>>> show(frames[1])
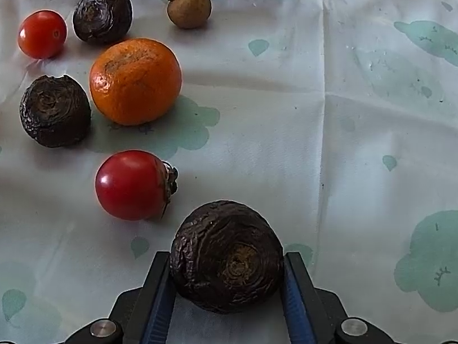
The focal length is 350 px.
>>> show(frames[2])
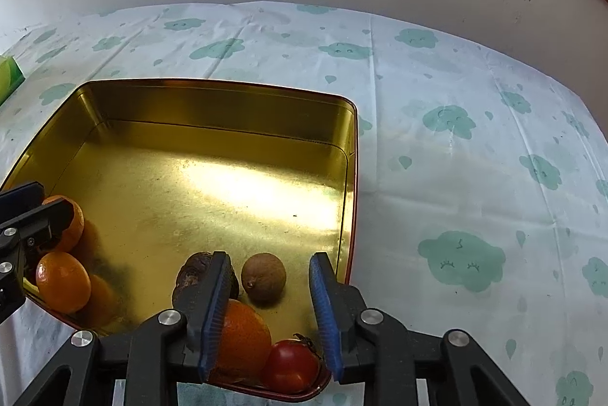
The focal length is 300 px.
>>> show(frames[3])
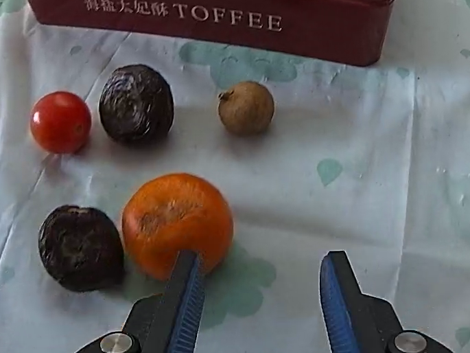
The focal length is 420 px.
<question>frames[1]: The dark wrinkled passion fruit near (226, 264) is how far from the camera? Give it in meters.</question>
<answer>Approximately 0.106 m.</answer>
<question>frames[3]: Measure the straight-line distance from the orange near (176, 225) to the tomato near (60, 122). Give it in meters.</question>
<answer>Approximately 0.084 m.</answer>
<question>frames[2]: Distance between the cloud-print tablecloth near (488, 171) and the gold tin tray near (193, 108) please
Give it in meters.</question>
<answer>Approximately 0.258 m.</answer>
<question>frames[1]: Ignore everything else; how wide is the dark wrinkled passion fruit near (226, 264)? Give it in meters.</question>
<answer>Approximately 0.037 m.</answer>
